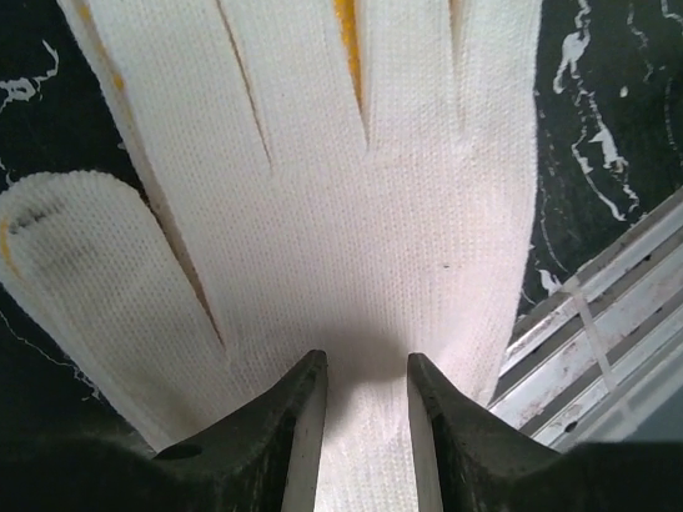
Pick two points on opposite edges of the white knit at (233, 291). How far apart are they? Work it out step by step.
True size ~ 14.6 cm
Edge pixels: (6, 287), (517, 298)
Size in the image = sqrt((517 - 6)**2 + (298 - 287)**2) = 511 px
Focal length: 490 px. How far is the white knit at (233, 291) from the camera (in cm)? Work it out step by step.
Distance = focal length * true size / size in the image = 490 * 14.6 / 511 = 14.0 cm
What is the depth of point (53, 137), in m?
0.120
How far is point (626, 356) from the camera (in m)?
0.227
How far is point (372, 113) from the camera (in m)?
0.136
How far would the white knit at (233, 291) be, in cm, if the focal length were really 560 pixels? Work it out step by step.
Distance = focal length * true size / size in the image = 560 * 14.6 / 511 = 16.0 cm
